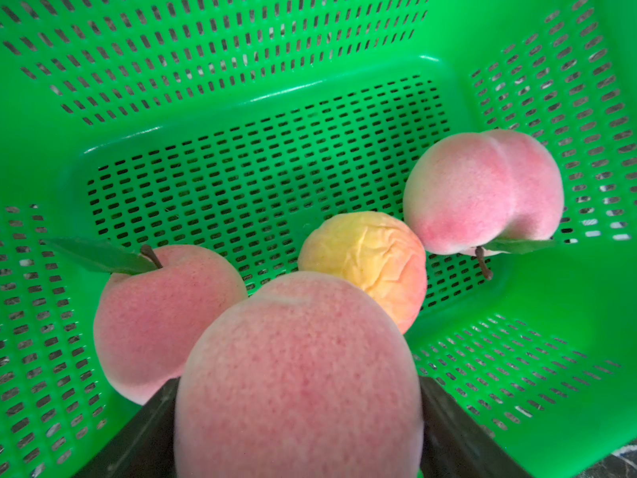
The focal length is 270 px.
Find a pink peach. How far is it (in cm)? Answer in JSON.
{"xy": [297, 373], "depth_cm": 7.0}
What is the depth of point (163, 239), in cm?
18.5
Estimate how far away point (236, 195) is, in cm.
19.3
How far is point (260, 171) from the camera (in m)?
0.199
